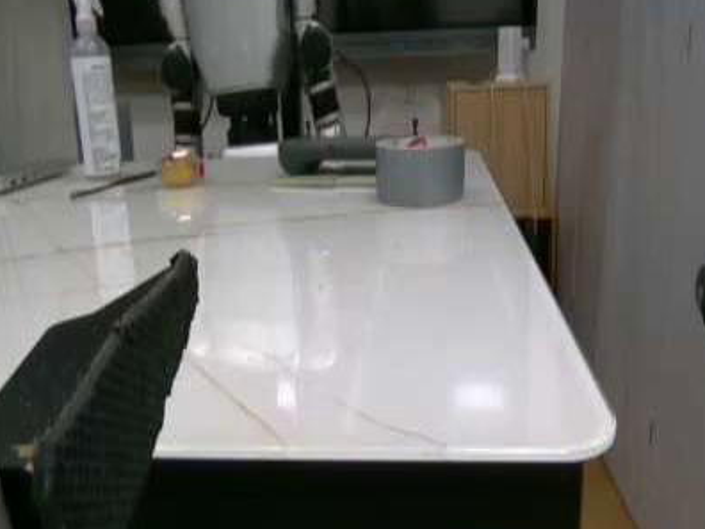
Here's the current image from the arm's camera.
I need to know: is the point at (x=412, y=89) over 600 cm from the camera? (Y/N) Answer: N
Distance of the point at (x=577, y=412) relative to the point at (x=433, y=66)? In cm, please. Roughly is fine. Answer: 230 cm
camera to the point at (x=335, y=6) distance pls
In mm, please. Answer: 2325 mm
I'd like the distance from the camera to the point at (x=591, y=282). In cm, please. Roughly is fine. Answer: 179 cm
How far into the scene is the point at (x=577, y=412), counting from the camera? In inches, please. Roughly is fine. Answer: 10 in
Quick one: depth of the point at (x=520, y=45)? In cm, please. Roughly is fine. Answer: 227 cm
